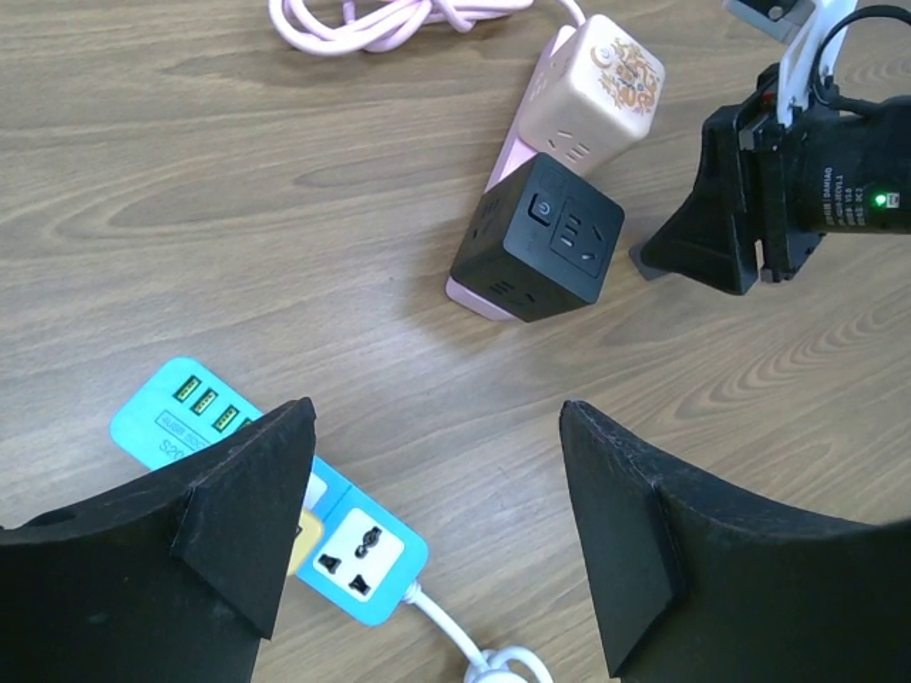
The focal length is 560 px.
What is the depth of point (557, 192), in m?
0.269
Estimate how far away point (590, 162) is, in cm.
32.5
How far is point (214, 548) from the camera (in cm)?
8.9
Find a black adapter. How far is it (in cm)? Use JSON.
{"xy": [538, 242], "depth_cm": 26.0}
